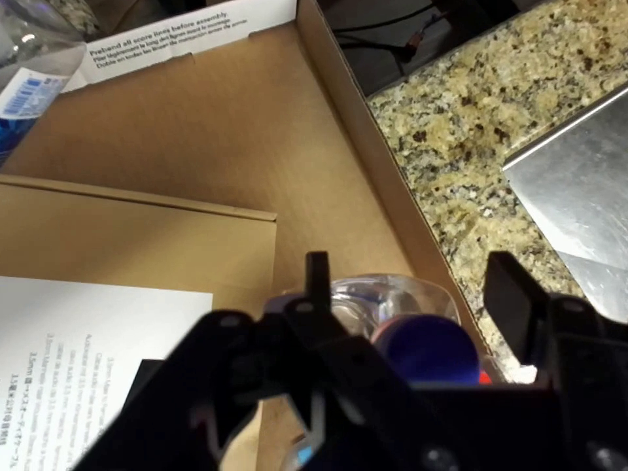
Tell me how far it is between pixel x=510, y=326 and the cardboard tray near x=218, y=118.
25.3 cm
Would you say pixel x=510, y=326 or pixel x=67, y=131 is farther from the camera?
pixel x=67, y=131
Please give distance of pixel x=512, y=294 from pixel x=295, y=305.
6.8 cm
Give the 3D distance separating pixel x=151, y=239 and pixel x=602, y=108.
54.8 cm
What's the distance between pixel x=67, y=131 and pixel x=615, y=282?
56.1 cm
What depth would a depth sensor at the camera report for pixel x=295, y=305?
12.4 cm
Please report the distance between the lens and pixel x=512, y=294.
14.4 cm
